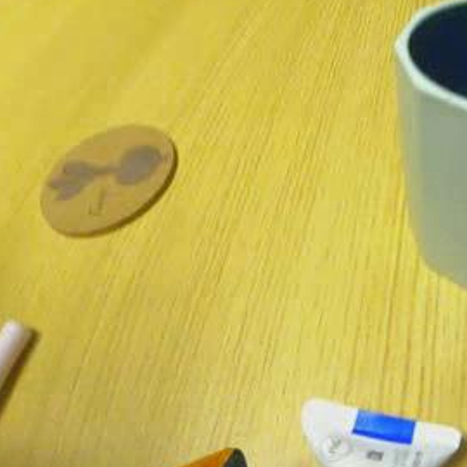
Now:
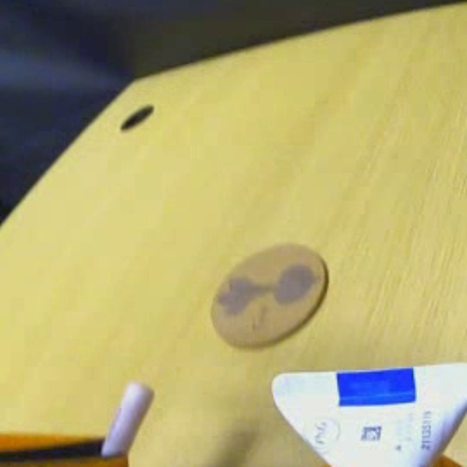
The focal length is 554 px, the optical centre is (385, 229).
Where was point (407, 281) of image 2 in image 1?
[265, 163]
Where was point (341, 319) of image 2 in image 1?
[192, 201]
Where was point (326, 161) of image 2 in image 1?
[176, 52]
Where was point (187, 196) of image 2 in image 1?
[22, 89]
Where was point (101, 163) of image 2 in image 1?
out of view
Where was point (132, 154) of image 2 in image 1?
out of view
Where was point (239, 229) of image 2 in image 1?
[77, 118]
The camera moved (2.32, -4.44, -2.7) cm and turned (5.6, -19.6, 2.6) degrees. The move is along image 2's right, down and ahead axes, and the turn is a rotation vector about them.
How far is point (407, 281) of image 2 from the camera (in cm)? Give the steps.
Same point in image 1: (265, 163)
Lens distortion: too large to triangulate
Depth ≈ 32.3 cm
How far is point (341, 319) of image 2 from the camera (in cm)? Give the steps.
Same point in image 1: (192, 201)
Lens distortion: too large to triangulate
Depth ≈ 31.9 cm
